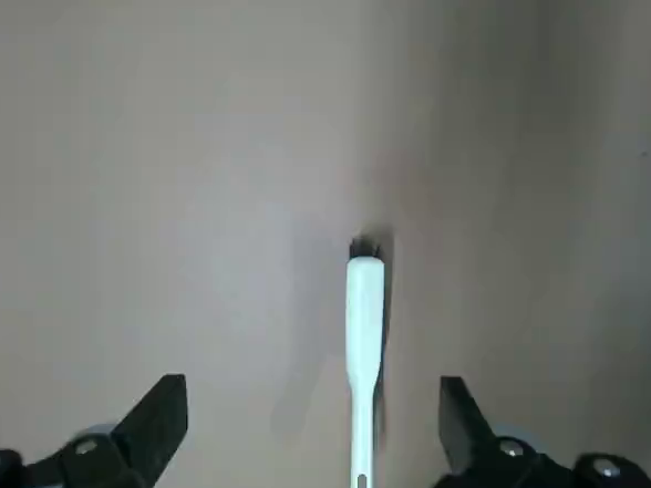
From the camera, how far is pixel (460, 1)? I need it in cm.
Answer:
around 42.3 centimetres
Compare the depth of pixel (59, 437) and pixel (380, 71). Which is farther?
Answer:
pixel (59, 437)
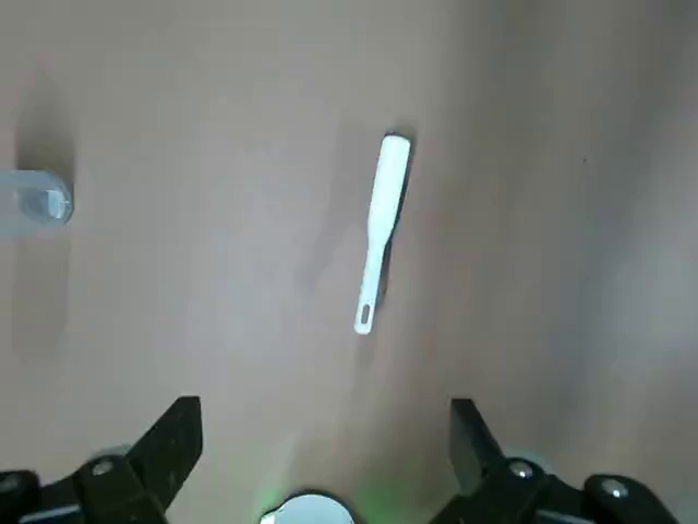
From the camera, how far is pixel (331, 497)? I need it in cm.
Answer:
around 73.8 centimetres
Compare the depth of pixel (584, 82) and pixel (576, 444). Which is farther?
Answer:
pixel (576, 444)
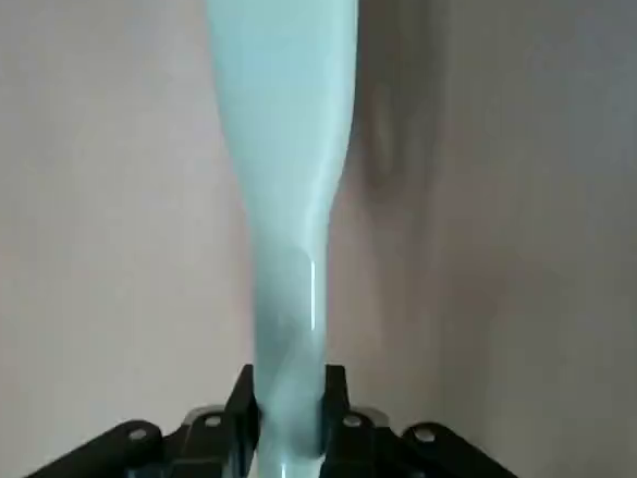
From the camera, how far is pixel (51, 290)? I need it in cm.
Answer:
around 31.1 centimetres
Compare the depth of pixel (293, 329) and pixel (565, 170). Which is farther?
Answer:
pixel (565, 170)
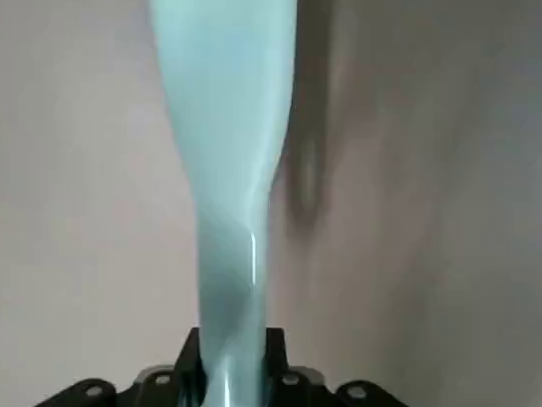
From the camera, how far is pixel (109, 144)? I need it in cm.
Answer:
around 21.3 centimetres
